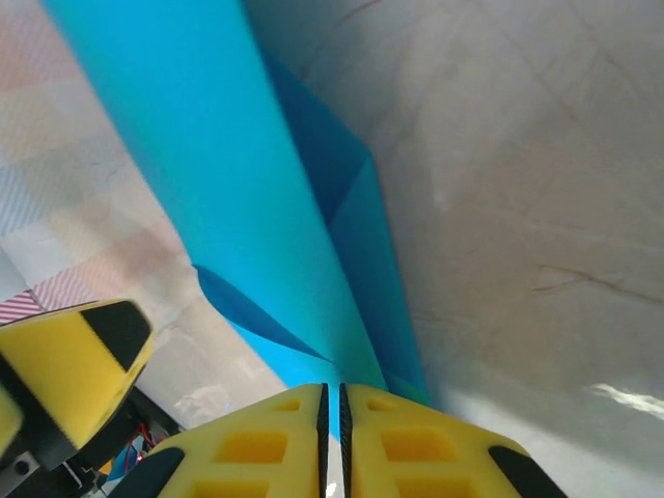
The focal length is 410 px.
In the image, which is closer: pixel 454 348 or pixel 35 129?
pixel 454 348

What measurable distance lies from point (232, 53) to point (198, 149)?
0.103ft

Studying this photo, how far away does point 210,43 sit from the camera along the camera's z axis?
0.079 m

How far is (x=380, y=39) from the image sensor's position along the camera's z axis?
0.063 metres

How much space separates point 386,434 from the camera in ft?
0.225

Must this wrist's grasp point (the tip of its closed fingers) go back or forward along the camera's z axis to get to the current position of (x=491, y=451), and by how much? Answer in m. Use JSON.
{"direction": "back", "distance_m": 0.032}

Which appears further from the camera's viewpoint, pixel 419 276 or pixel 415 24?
pixel 419 276

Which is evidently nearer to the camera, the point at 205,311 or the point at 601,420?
the point at 601,420

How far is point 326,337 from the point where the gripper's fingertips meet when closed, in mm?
18

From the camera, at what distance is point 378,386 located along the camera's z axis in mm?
99

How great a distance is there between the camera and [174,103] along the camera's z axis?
9.8 centimetres

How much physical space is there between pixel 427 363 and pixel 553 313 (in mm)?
35

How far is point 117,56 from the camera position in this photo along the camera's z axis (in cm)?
10.6

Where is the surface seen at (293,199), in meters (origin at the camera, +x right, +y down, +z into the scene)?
(-0.007, -0.011, 0.087)

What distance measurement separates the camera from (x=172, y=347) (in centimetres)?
23.4

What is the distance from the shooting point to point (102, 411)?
6.19 inches

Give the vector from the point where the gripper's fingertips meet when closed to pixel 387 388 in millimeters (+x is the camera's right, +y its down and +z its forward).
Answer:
(13, -1, 7)

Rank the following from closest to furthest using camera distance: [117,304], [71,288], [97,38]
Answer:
[97,38]
[117,304]
[71,288]

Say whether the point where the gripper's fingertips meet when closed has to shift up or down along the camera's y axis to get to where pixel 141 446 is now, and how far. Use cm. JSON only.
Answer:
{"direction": "down", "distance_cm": 17.3}

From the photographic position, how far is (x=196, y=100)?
92mm

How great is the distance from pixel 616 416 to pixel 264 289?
3.35 inches

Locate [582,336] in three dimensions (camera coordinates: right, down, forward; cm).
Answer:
(4.2, 1.4, 6.7)

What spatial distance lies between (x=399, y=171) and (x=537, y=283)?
0.098 ft

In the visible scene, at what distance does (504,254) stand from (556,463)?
0.051 meters

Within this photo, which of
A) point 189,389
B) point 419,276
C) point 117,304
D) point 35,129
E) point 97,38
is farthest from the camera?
point 189,389

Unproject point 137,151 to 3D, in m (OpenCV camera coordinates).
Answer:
(-0.062, -0.032, 0.132)

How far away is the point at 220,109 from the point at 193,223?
52mm
